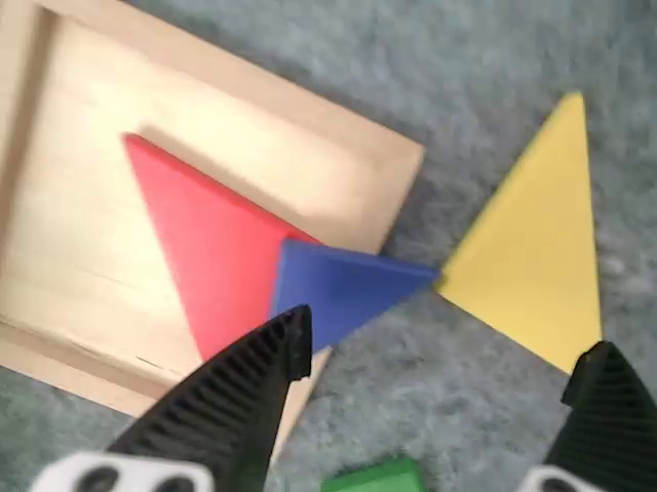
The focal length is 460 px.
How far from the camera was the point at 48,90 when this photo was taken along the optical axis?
5.53 inches

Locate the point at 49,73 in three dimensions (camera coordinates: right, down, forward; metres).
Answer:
(-0.087, -0.052, 0.140)

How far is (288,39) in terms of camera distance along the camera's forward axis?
13.9 centimetres

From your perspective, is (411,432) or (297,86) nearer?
(297,86)

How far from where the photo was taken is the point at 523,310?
0.153 metres

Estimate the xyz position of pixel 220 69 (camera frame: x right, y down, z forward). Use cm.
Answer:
(-3.4, -5.1, 13.3)

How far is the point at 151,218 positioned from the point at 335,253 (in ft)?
0.190

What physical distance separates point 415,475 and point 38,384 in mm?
140

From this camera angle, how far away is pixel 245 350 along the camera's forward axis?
0.337ft

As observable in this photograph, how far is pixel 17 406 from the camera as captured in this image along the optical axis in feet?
0.559

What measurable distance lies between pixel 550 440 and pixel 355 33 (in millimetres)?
157

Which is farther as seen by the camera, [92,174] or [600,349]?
[92,174]

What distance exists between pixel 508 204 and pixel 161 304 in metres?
0.119

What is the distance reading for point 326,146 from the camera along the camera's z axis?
14.4 centimetres

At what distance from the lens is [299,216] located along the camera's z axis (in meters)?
0.150

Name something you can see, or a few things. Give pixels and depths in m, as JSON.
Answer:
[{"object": "yellow triangle", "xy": [539, 257], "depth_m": 0.147}, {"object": "wooden tray", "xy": [349, 144], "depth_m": 0.139}, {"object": "blue triangle", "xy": [339, 288], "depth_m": 0.143}]

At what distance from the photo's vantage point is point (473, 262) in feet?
0.487

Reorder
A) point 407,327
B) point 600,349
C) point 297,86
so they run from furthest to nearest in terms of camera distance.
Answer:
point 407,327 → point 297,86 → point 600,349
